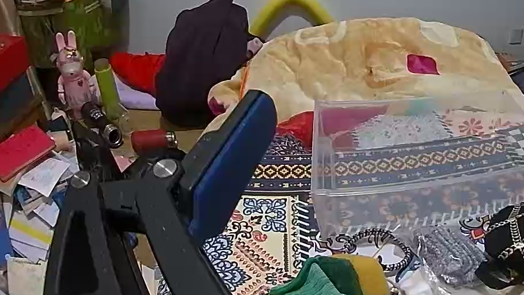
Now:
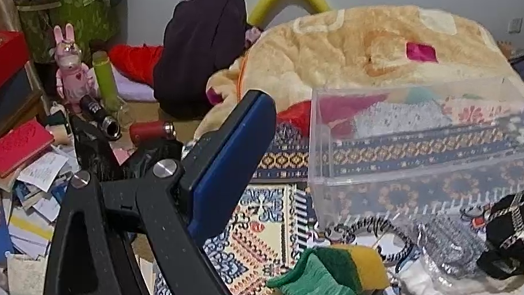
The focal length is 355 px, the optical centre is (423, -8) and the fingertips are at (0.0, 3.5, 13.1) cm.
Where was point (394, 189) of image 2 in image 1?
[394, 200]
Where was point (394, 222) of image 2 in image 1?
[395, 233]
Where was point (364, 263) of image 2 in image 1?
[366, 272]
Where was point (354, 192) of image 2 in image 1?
[356, 203]
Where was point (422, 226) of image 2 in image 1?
[422, 237]
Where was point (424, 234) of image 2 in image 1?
[424, 244]
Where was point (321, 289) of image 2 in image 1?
out of view
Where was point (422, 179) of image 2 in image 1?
[423, 191]
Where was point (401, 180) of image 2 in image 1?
[402, 191]
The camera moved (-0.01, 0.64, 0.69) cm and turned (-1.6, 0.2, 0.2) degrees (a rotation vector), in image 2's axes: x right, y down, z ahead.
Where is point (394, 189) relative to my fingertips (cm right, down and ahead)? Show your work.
Same point in image 1: (394, 200)
Lens distortion: too large to triangulate
Depth ≈ 28.6 cm
Right of the camera ≈ -2.7 cm
Down from the camera ≈ 17.8 cm
Offset = (right, down, depth) - fingertips = (-2.7, 17.8, 28.6) - (0.0, 3.5, 13.1) = (-2.7, 14.3, 15.5) cm
Between the fingers? no
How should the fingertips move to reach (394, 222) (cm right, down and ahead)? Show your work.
Same point in image 1: (395, 233)
Lens distortion: too large to triangulate
Depth ≈ 28.3 cm
Right of the camera ≈ -2.7 cm
Down from the camera ≈ 21.7 cm
Offset = (right, down, depth) - fingertips = (-2.7, 21.7, 28.3) - (0.0, 3.5, 13.1) = (-2.7, 18.2, 15.2) cm
Between the fingers? no
